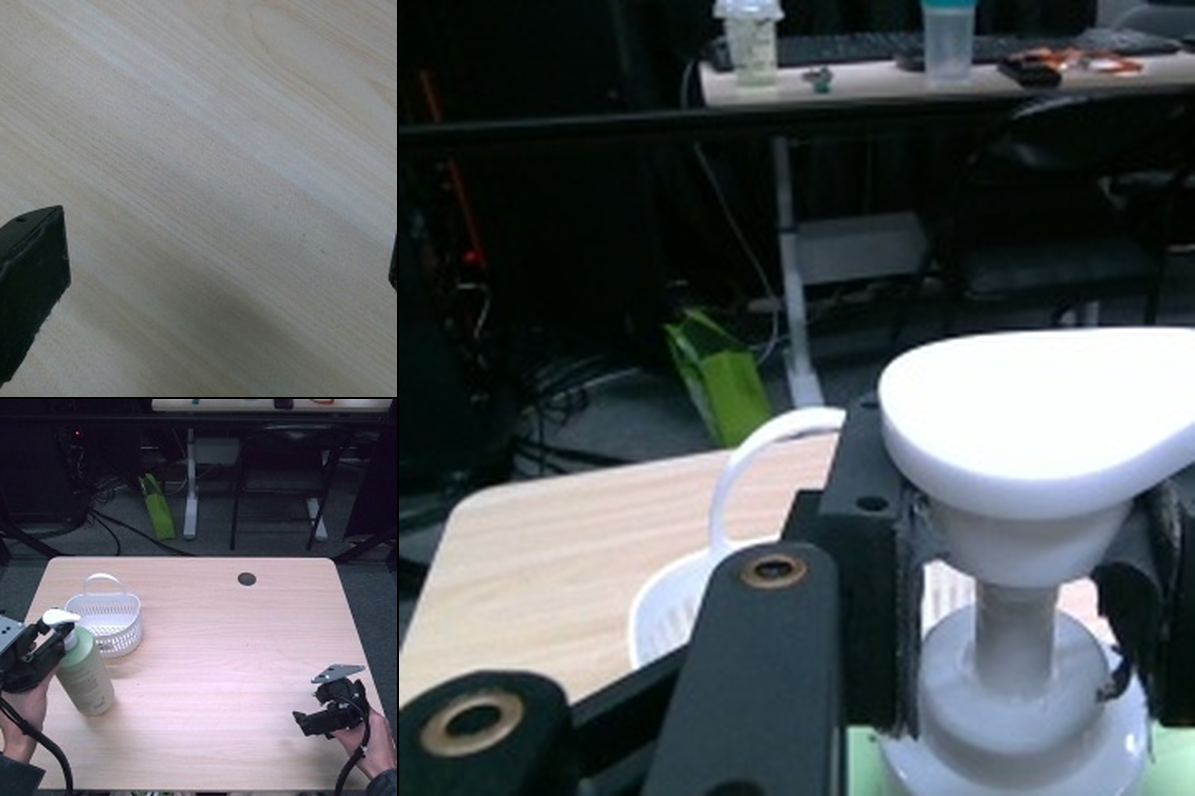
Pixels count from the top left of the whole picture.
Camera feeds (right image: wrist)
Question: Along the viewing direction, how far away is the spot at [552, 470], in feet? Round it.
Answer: 6 ft

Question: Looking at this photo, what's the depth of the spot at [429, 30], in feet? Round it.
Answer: 6 ft

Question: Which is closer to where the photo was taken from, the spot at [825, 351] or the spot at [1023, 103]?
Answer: the spot at [1023, 103]

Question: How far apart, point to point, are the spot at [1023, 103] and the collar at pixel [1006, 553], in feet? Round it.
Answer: 4 ft

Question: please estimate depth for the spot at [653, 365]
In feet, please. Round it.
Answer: 6 ft

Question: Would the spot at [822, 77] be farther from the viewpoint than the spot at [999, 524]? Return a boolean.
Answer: true

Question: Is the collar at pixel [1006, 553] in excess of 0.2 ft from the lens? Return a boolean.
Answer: true

